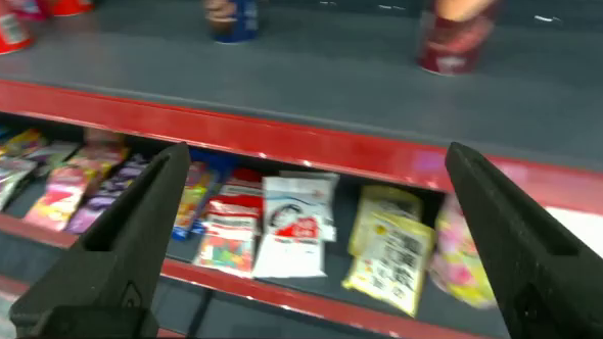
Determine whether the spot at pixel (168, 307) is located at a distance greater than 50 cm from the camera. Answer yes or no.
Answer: yes
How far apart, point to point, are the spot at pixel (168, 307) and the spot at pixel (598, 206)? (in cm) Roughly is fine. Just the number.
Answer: 106
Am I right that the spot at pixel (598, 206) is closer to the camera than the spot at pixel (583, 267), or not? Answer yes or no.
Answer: no
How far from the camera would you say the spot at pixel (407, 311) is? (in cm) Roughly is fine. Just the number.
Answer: 62
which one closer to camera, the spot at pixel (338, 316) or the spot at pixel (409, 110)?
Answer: spot at pixel (409, 110)
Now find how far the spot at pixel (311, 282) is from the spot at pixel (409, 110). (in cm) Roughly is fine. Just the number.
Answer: 43
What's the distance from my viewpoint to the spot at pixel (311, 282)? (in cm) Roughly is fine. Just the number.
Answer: 66
